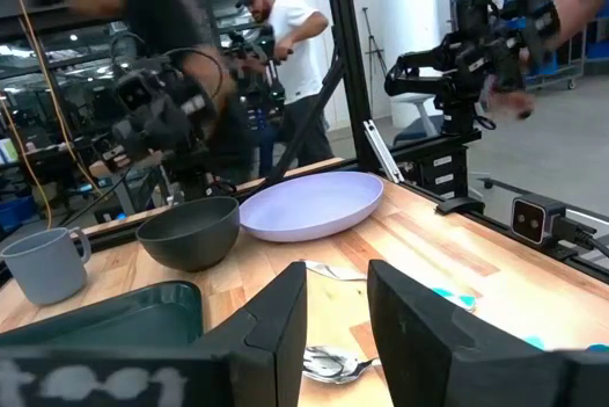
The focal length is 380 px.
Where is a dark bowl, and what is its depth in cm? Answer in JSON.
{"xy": [185, 238], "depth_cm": 48.6}
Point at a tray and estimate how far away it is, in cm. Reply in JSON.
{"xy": [153, 317], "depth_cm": 44.2}
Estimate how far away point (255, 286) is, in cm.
46.2
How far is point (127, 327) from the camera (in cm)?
43.4
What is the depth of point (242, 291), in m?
0.46
